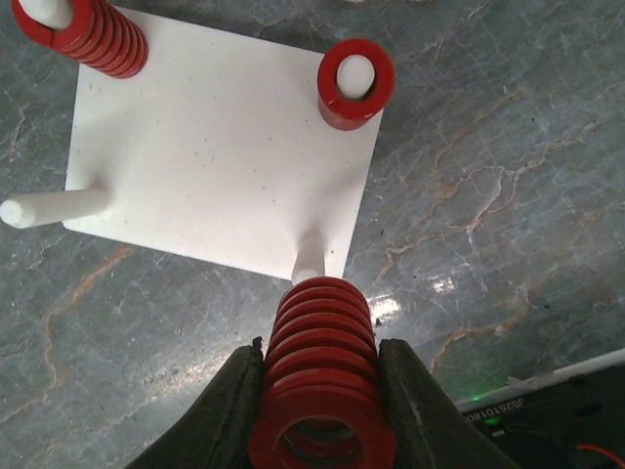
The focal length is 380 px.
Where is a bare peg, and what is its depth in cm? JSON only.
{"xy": [310, 262], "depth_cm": 19.3}
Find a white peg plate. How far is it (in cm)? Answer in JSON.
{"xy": [215, 166], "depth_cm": 20.7}
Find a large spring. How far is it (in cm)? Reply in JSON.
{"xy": [322, 391], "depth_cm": 7.3}
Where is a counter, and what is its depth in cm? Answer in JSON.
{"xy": [508, 195], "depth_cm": 21.4}
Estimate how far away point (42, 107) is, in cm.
21.3
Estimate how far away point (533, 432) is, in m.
0.23
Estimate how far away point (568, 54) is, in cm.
20.1
